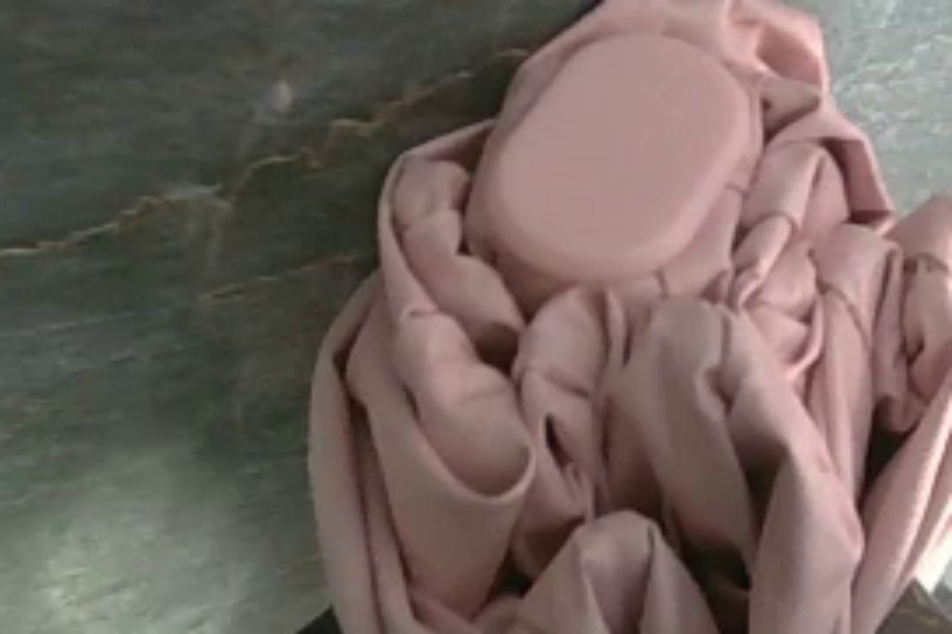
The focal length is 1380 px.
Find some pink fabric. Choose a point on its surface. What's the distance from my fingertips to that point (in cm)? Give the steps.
Where the fingertips would meet: at (640, 522), depth ~ 14.9 cm
Pink fabric: at (624, 513), depth ~ 9.4 cm
Ahead = object depth - fingertip depth = 9.4 - 14.9 = -5.5 cm
Right of the fingertips ~ 0.0 cm
Down from the fingertips ~ -0.8 cm
Straight-line distance = sqrt(ahead**2 + right**2 + down**2) = sqrt((-5.5)**2 + 0.0**2 + (-0.8)**2) = 5.6 cm
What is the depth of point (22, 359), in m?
0.095
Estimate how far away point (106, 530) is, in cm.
11.8
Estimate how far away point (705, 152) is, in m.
0.097
